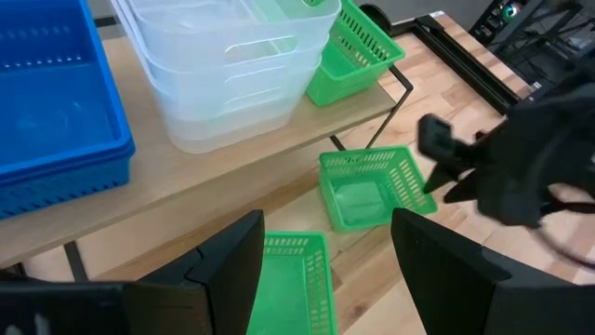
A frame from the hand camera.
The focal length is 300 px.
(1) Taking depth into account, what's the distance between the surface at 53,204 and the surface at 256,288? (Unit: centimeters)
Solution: 19.7cm
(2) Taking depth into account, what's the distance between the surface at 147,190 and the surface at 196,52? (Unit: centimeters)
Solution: 12.1cm
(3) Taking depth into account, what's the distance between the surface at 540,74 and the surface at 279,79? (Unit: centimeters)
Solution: 273.4cm
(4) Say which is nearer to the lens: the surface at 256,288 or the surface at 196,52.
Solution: the surface at 256,288
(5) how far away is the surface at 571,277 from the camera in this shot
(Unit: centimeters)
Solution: 49.9cm
